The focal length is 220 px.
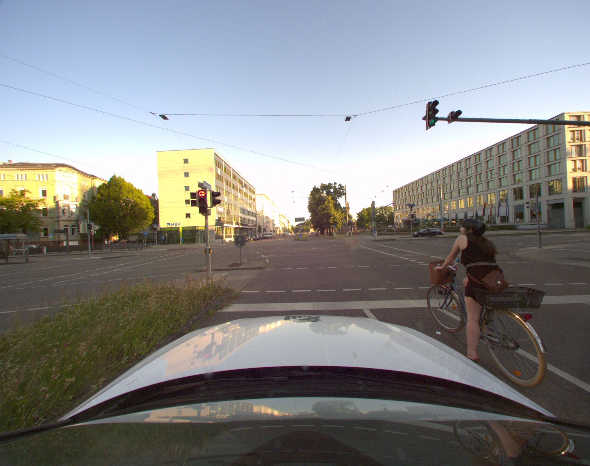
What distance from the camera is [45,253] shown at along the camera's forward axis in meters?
30.8

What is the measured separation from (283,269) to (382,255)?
7.28 meters

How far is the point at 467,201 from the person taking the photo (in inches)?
2772

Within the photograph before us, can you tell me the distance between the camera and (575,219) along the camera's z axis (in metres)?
43.7

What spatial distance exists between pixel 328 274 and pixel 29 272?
18.9 metres

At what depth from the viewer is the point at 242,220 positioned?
77.1 m

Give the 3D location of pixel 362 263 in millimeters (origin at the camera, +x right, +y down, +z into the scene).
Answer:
(3096, 1549, 10790)

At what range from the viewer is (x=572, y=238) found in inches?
753

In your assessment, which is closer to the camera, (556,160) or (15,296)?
(15,296)

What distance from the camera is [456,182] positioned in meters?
75.0

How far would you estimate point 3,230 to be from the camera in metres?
38.4

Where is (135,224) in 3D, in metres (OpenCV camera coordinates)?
(-36.94, -1.62, 49.68)

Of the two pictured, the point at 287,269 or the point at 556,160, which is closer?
the point at 287,269

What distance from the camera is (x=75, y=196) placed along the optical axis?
46.3 metres

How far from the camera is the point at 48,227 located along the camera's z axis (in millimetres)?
43796

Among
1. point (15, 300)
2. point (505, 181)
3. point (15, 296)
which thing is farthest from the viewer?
point (505, 181)

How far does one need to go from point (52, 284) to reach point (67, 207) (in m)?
54.3

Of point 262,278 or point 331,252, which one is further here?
point 331,252

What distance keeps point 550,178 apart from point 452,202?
101ft

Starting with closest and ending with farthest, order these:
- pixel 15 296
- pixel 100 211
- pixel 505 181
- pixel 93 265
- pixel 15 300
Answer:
pixel 15 300 → pixel 15 296 → pixel 93 265 → pixel 100 211 → pixel 505 181

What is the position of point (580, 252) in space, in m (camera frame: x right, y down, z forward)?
(14.77, 1.08, 11.60)

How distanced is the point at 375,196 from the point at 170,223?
1921 inches

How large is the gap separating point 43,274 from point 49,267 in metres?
3.82
